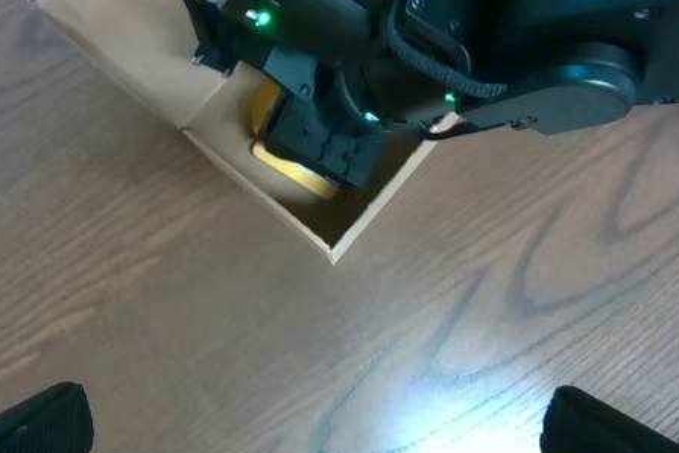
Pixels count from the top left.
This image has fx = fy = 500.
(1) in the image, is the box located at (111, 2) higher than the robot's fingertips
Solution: Yes.
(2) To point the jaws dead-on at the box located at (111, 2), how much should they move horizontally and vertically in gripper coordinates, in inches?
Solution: 6.0 inches left, 2.7 inches up.
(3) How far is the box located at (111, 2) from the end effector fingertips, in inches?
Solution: Approx. 15.0 inches.
